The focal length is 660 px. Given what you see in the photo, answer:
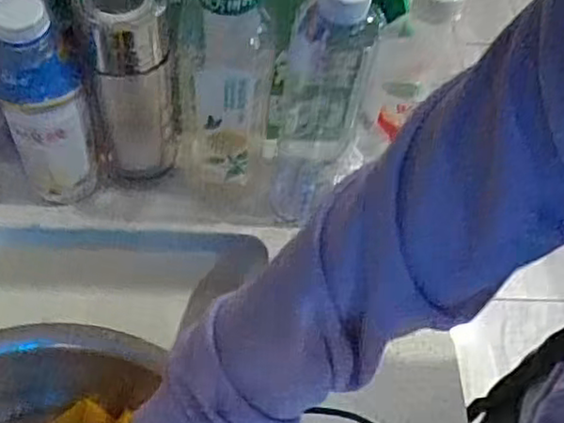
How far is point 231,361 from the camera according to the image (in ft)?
1.172

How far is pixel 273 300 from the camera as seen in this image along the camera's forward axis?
352 millimetres

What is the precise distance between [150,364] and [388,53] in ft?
0.996

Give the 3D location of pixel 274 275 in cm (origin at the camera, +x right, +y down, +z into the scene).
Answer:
(-0.4, 3.5, 35.8)

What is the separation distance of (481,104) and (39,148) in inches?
15.04

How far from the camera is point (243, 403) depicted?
364mm

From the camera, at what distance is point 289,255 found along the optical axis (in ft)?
1.170

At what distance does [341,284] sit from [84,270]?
14.63 inches

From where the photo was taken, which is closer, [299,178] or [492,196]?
[492,196]

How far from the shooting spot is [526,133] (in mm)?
254

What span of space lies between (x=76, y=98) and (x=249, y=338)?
0.259 m

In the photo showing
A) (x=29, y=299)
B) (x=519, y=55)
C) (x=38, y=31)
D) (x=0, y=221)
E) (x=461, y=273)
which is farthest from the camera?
(x=29, y=299)

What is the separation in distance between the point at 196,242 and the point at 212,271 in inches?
1.81

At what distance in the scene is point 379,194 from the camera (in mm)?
319

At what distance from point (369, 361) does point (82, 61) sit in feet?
0.983

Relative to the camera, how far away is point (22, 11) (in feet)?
1.492

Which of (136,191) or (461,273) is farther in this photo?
(136,191)

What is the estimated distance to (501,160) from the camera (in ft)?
0.874

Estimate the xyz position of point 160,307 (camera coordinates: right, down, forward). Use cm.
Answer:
(-12.8, 10.1, 68.0)

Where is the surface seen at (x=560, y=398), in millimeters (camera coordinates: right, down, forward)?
(165, 113, 413)

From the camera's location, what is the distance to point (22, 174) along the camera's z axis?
22.98 inches

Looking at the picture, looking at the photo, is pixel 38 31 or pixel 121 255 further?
pixel 121 255

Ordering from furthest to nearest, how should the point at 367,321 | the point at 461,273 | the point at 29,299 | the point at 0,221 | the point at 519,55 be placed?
the point at 29,299 > the point at 0,221 > the point at 367,321 > the point at 461,273 > the point at 519,55
